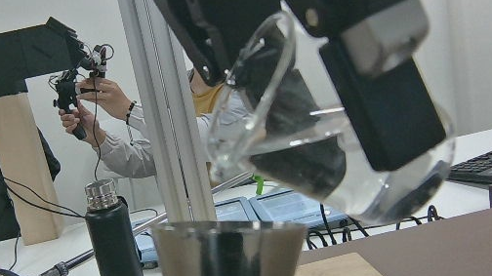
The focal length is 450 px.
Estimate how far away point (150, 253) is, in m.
0.911
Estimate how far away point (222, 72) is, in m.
0.196
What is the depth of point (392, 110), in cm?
11.7
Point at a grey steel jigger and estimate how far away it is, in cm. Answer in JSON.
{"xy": [227, 271], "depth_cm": 11.6}
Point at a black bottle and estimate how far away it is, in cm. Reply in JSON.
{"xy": [108, 222], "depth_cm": 72.8}
